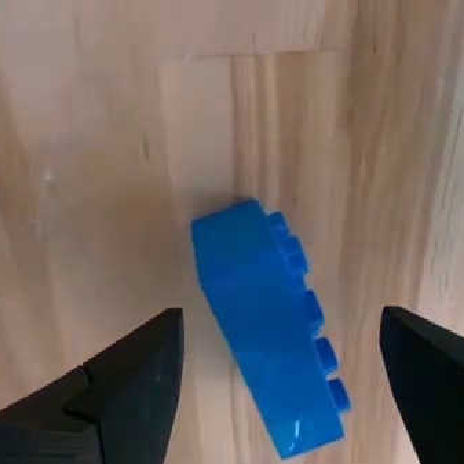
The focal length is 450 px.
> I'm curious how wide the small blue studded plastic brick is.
About 1 inch.
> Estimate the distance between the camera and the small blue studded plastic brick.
I'd estimate 4 inches.
